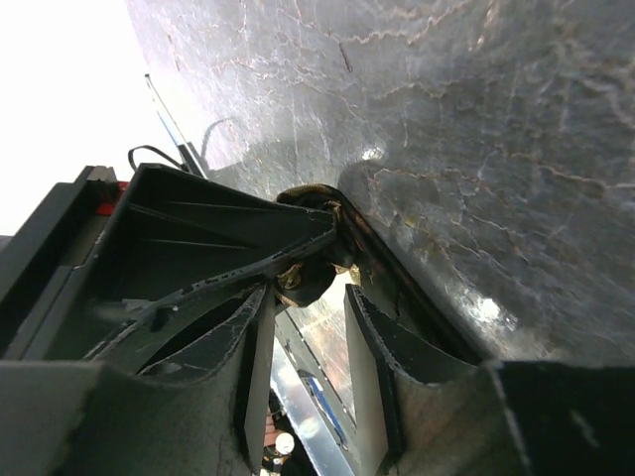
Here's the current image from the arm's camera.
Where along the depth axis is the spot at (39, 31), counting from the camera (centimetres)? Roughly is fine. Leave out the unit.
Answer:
56
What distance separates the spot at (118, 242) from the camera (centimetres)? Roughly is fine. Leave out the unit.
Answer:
12
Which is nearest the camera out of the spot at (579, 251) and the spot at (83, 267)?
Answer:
spot at (579, 251)
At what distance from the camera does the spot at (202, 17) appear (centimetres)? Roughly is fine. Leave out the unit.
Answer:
24
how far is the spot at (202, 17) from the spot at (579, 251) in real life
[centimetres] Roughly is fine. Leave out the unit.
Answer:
25
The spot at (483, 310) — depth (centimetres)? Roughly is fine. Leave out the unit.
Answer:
11
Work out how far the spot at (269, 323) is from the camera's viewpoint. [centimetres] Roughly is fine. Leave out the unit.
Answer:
12
